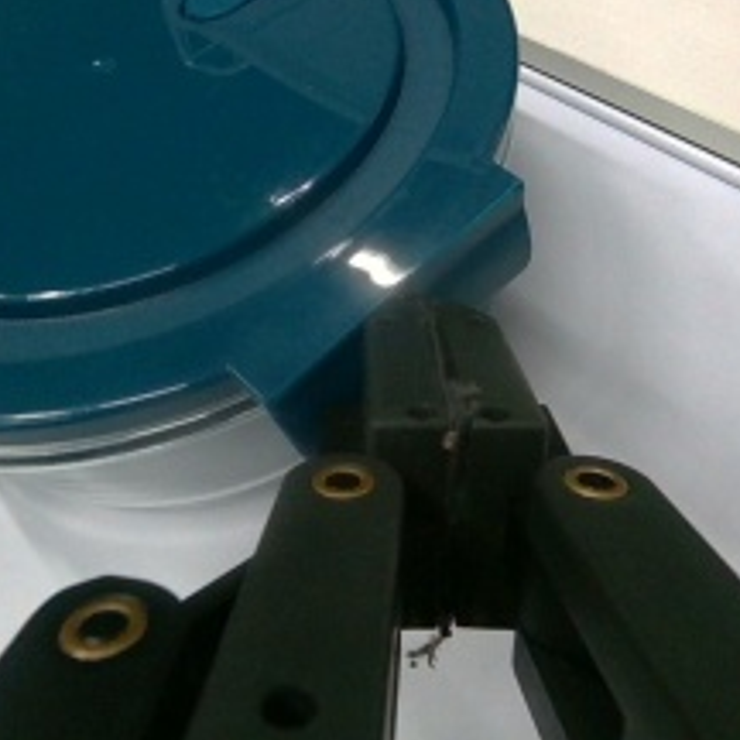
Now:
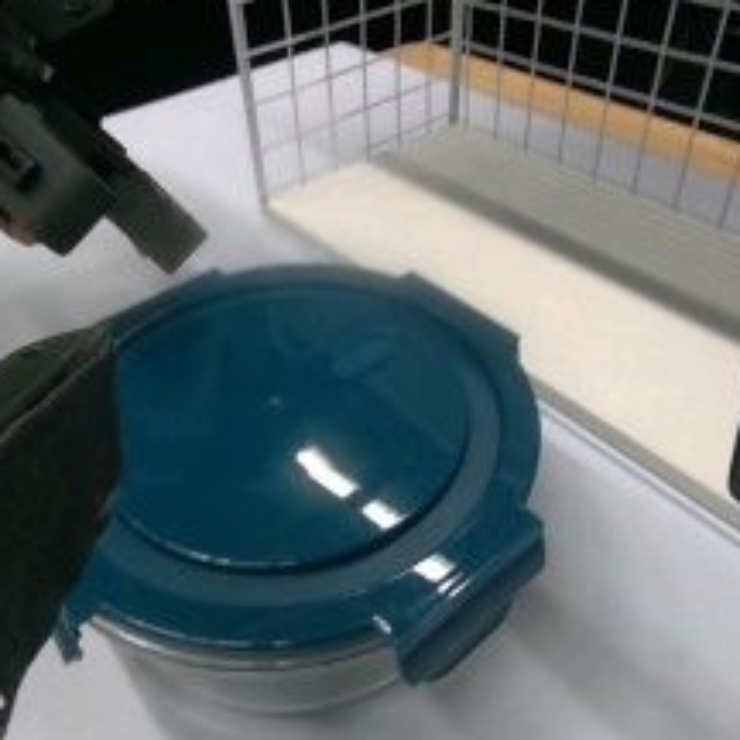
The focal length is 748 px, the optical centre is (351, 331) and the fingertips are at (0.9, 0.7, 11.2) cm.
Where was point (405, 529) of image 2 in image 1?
[294, 219]
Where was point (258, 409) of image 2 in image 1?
[74, 77]
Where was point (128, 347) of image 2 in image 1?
out of view
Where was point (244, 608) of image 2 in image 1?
[39, 364]
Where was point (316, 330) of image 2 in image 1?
out of view
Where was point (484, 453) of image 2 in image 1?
[426, 97]
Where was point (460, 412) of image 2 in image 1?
[389, 43]
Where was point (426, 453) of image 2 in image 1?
[331, 107]
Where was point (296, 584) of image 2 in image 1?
[121, 320]
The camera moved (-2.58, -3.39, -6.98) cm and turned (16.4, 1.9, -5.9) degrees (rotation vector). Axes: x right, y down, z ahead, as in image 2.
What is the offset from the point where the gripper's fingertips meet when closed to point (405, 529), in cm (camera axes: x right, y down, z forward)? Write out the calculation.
Match in image 1: (294, 219)
Lens distortion: small
Without the rotation = (294, 219) rotated by (-16.4, -1.9, 5.9) degrees = (270, 428)
Disparity in x = 270 - 405 = -135 px
Pixels from centre = 270 - 351 = -81 px
Depth = (focal length · move right - pixels from centre · move ahead) / disparity = (748 · (-2.58) - (-81) · (-6.98)) / (-135) = (-1929.84 - 565.38) / (-135) = -2495.22 / (-135) = 18.5 cm
Right of the camera = (x - centre x) · depth / focal length = (405 - 351) · 18.5 / 748 = 1.3 cm
Down from the camera = (y - centre y) · depth / focal length = (529 - 331) · 18.5 / 748 = 4.9 cm
From the fingertips = (right, down, depth) - fingertips = (1.3, 4.9, 18.5) - (0.9, 0.7, 11.2) = (0.4, 4.2, 7.3) cm
Would closing now pinch that exact spot? no
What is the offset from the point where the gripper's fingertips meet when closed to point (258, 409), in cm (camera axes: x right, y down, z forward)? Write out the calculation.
Match in image 1: (74, 77)
Lens distortion: small
Without the rotation = (74, 77) rotated by (-16.4, -1.9, 5.9) degrees = (78, 272)
Disparity in x = 78 - 258 = -180 px
Pixels from centre = 78 - 351 = -273 px
Depth = (focal length · move right - pixels from centre · move ahead) / disparity = (748 · (-2.58) - (-273) · (-6.98)) / (-180) = (-1929.84 - 1905.54) / (-180) = -3835.38 / (-180) = 21.3 cm
Right of the camera = (x - centre x) · depth / focal length = (258 - 351) · 21.3 / 748 = -2.6 cm
Down from the camera = (y - centre y) · depth / focal length = (409 - 331) · 21.3 / 748 = 2.2 cm
From the fingertips = (right, down, depth) - fingertips = (-2.6, 2.2, 21.3) - (0.9, 0.7, 11.2) = (-3.5, 1.5, 10.1) cm
Would closing now pinch that exact spot? no
